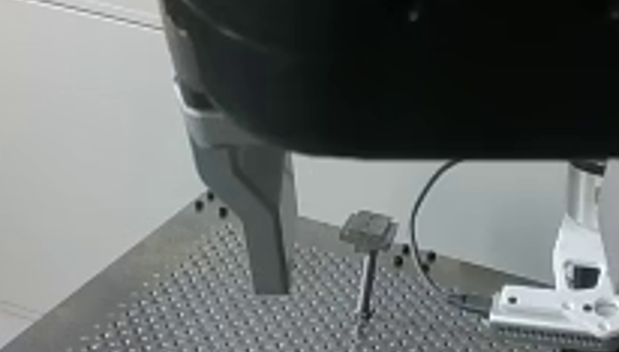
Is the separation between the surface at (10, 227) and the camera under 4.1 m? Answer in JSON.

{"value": true}

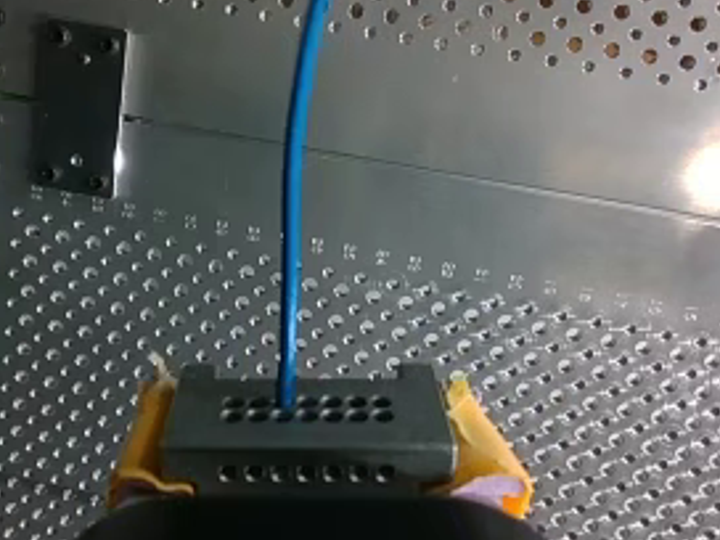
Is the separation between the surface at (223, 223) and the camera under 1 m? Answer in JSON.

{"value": true}

